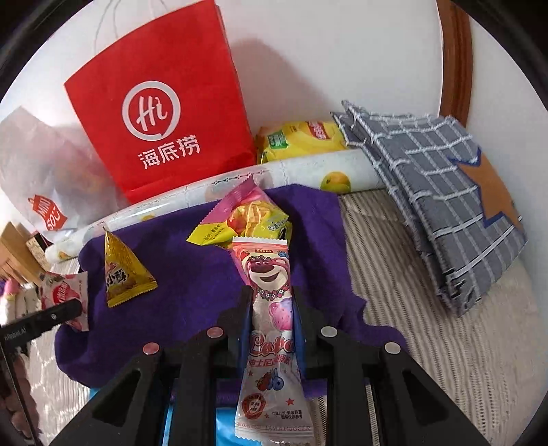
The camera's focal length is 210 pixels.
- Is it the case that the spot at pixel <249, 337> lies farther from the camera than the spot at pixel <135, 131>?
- No.
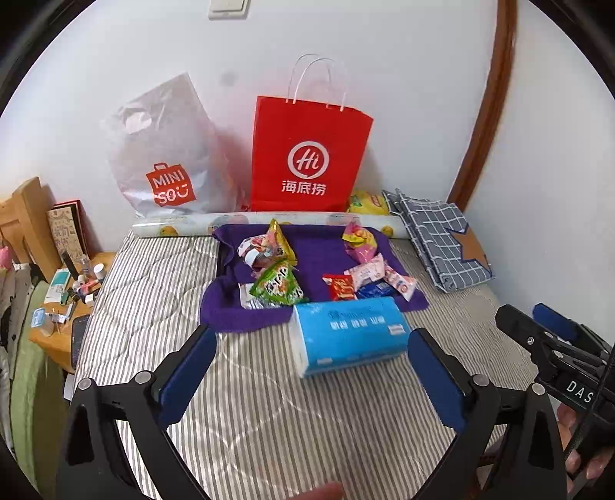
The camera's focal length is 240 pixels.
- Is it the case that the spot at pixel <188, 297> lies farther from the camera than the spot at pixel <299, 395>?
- Yes.
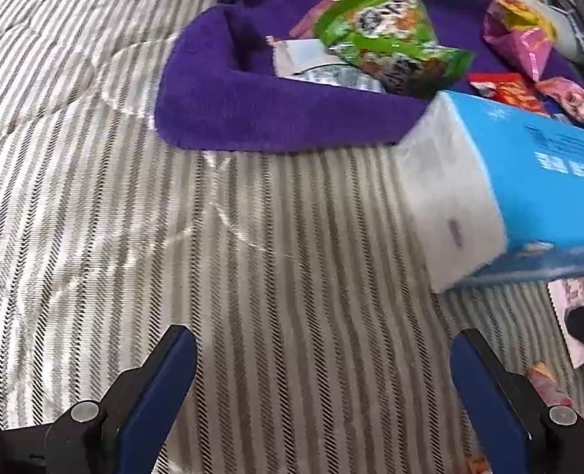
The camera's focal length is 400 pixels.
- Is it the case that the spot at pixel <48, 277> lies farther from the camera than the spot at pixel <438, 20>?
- No.
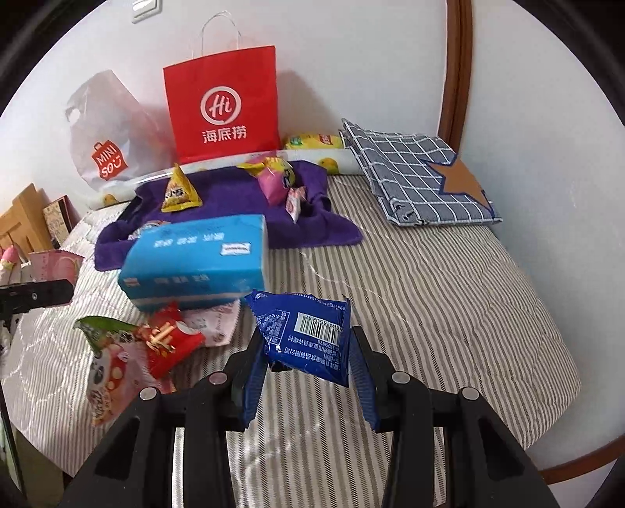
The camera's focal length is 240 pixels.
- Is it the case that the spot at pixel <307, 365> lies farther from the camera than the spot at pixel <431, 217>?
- No.
